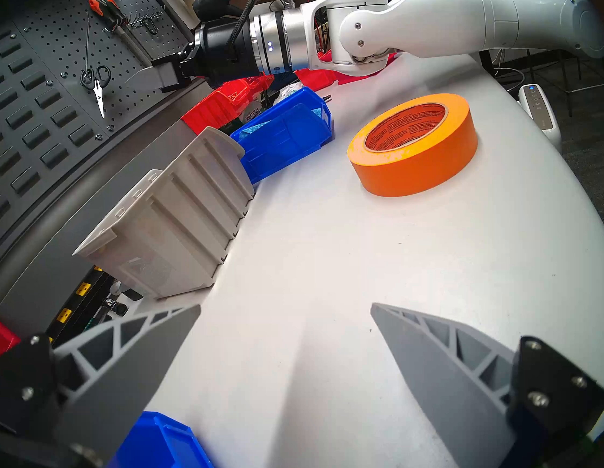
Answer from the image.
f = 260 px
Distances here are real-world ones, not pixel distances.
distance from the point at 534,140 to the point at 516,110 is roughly 6.1 centimetres
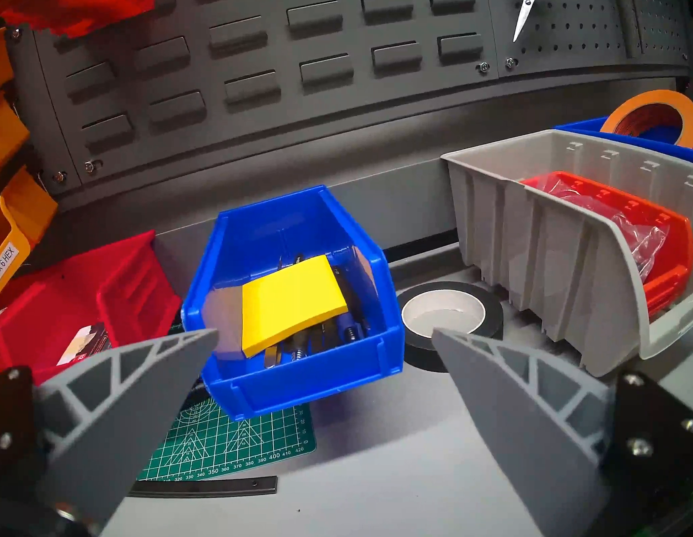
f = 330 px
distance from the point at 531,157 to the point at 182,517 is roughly 45.7 centimetres
